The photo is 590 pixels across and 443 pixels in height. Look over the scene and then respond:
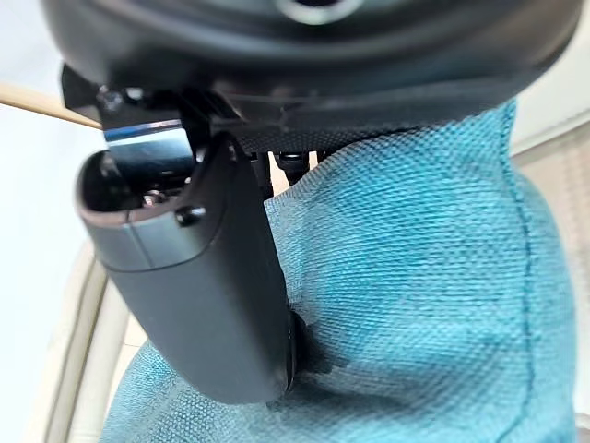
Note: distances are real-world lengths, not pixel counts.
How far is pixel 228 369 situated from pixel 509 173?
0.254 ft

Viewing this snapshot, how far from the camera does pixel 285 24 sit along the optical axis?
0.129 feet

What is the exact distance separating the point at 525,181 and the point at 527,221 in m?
0.010

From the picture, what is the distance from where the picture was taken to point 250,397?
68 millimetres

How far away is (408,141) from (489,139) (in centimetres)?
1.7

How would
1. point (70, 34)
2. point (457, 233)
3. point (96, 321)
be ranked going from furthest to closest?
1. point (96, 321)
2. point (457, 233)
3. point (70, 34)

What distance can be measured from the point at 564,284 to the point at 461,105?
4.8cm

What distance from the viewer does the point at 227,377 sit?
0.211 ft

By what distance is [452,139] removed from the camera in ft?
0.204

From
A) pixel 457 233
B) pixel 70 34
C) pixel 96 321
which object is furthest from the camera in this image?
pixel 96 321

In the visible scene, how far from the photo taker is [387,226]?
0.212 feet

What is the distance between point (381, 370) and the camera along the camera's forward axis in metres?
0.062

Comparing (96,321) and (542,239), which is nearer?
(542,239)

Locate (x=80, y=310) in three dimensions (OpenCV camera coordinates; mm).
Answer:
(-316, 122, 391)

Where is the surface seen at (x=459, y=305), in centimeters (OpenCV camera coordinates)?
(3.3, 1.7, 5.7)

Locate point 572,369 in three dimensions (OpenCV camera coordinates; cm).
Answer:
(6.1, 3.3, 6.1)

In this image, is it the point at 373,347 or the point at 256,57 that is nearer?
the point at 256,57

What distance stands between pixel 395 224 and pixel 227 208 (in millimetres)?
38

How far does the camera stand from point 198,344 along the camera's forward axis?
5.9cm

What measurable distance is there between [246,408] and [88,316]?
17.09 inches

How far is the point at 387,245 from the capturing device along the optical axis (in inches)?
2.53

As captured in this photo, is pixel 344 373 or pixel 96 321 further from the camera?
pixel 96 321

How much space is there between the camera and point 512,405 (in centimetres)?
5.4
